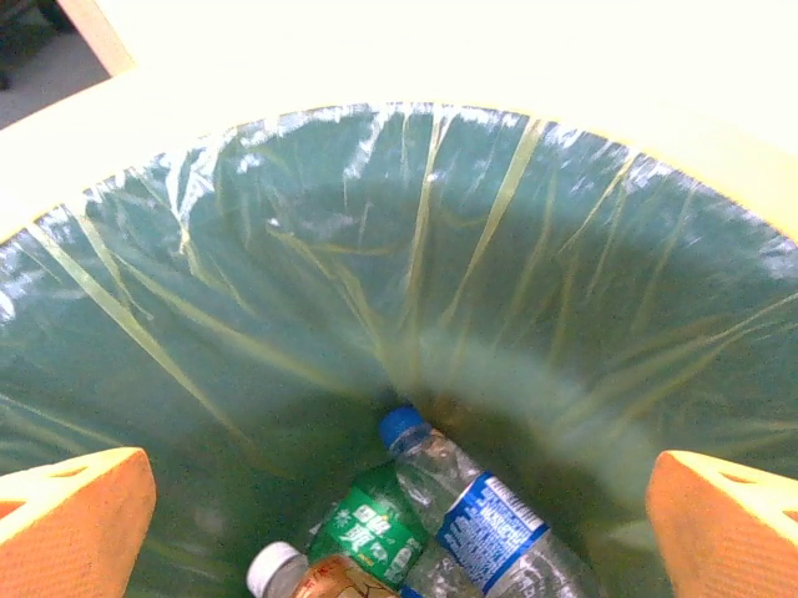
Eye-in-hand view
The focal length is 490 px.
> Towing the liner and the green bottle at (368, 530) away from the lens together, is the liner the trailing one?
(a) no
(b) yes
b
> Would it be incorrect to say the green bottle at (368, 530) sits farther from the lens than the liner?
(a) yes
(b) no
b
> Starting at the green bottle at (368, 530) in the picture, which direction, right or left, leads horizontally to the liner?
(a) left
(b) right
b
